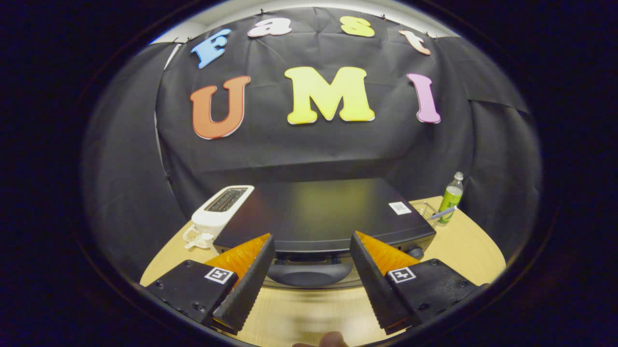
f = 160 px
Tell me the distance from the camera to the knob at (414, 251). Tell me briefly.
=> Looks like 6.2 in.
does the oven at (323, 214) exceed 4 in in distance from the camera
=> yep
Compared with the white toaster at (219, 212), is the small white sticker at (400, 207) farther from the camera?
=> nope
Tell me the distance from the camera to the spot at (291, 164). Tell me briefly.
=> Roughly 22.5 in from the viewpoint.
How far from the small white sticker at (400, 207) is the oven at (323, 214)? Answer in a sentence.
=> It comes to 4.9 in.
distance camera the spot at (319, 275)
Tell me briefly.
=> Depth: 5.2 in.
